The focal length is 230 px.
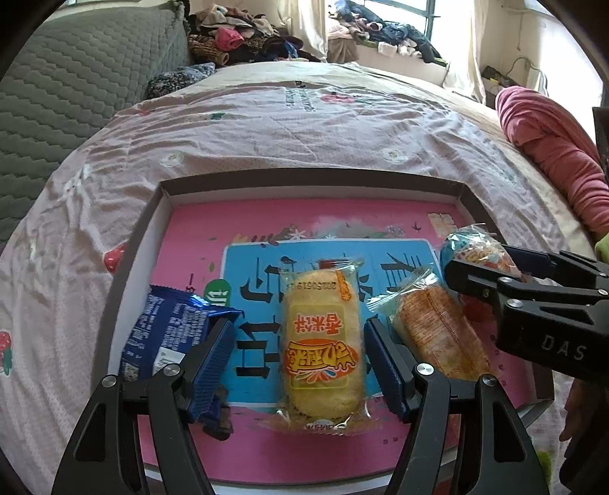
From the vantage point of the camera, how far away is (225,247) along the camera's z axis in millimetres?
176

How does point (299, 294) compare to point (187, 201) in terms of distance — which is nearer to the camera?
point (299, 294)

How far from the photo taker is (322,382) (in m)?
0.098

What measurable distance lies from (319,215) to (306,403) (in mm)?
146

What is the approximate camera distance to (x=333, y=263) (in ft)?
0.555

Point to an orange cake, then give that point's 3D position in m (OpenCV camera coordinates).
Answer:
(437, 334), at (0.076, 0.041, 0.110)

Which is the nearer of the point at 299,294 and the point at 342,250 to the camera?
the point at 299,294

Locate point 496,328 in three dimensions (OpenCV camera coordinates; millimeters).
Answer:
(157, 54, 135)

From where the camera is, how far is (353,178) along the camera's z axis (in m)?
0.198

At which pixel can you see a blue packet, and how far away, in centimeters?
(166,331), 11.0 centimeters

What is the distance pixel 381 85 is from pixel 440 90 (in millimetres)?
560

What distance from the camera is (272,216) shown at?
195 mm

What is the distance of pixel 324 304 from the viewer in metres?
0.119

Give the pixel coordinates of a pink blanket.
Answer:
(552, 152)

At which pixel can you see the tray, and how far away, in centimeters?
(147,228), 16.1 centimeters

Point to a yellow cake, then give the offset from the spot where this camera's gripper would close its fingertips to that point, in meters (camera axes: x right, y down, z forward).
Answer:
(321, 342), offset (0.010, 0.004, -0.022)

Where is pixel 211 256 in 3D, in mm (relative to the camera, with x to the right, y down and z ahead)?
(-69, -4, 171)

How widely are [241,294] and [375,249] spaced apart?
106 millimetres

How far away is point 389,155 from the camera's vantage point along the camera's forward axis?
25.4cm

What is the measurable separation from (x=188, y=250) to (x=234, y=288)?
0.054 m

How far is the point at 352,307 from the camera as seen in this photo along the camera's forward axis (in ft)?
0.393

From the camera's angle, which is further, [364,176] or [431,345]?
[364,176]

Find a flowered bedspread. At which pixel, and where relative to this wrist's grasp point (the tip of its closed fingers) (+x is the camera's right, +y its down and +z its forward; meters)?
[266,125], offset (-0.048, -0.226, 0.160)
